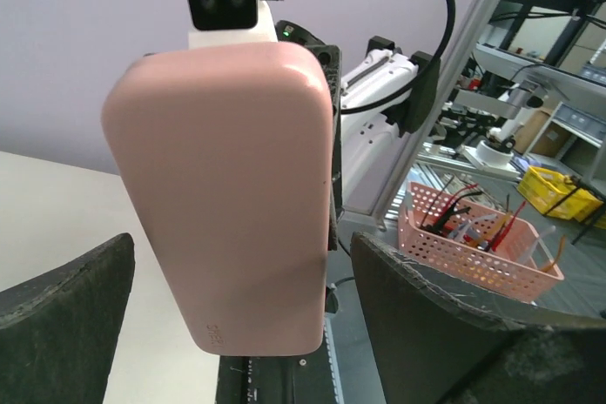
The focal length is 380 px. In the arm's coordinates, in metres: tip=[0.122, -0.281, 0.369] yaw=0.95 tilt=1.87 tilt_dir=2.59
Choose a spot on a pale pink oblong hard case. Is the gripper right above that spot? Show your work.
Pale pink oblong hard case: at (218, 111)
Spot straight below the gripper: (234, 273)
Error right in the picture ≈ -0.018 m
Error up in the picture ≈ -0.016 m, ignoring height (the point only appears above the landing spot because of the viewpoint)
Picture right, in the arm's axes = (cos(yaw), sin(yaw)) = (cos(0.95), sin(0.95)) = (0.582, 0.813)
Picture up, in the arm's axes = (-sin(yaw), cos(yaw)) = (-0.813, 0.582)
Move = error right × picture right + error up × picture up = -0.018 × (0.582, 0.813) + (-0.016) × (-0.813, 0.582) = (0.003, -0.024) m
New position = tip + move = (0.122, -0.281) + (0.003, -0.024) = (0.125, -0.305) m
Distance to move = √(0.003² + (-0.024)²) = 0.024 m
Lined up (within 0.02 m)? 0.024 ≥ 0.02, so no
